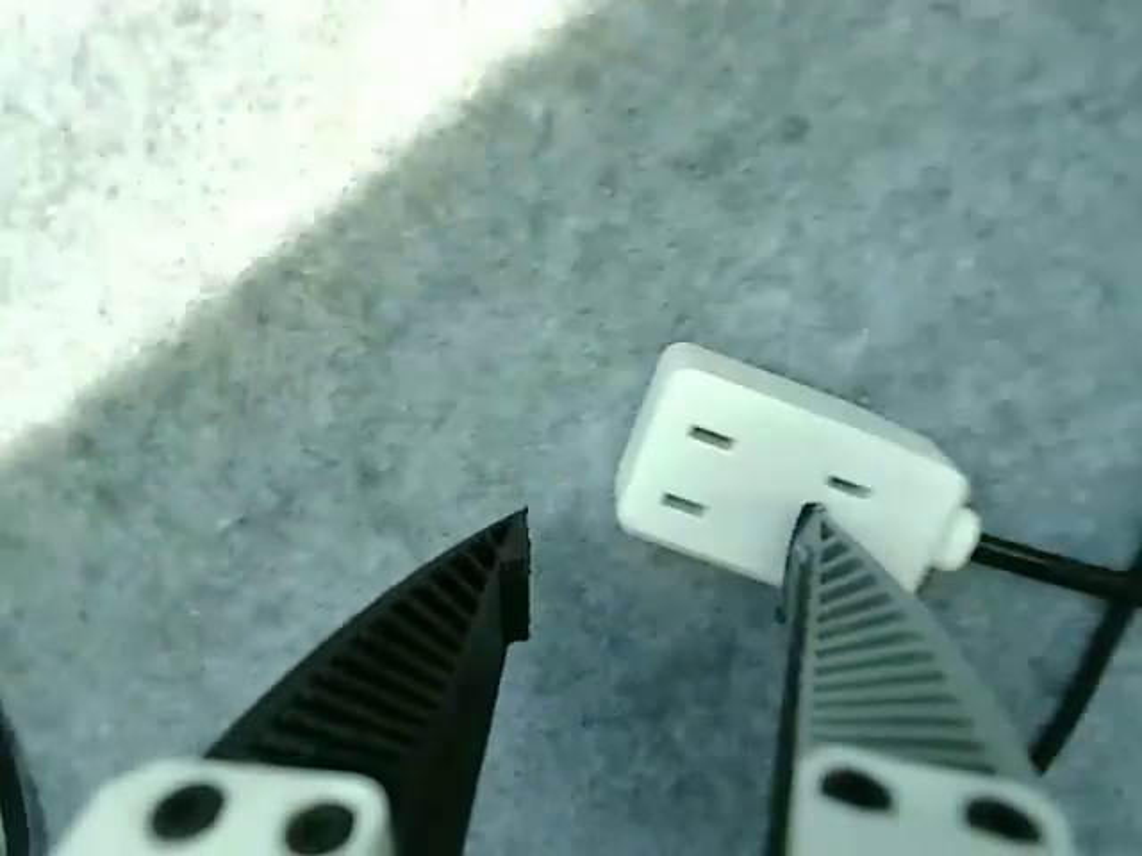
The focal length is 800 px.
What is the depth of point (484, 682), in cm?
10.6
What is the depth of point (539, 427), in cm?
13.9
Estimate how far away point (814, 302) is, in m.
0.13
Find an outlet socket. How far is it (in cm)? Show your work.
Location: (784, 471)
Opposite edges: (632, 428), (972, 553)
Size in pixels = √((972 - 632)² + (553 - 428)²) = 362 px
True size ≈ 5.9 cm
Distance = focal length · true size / size in pixels = 800 · 5.9 / 362 = 13.0 cm
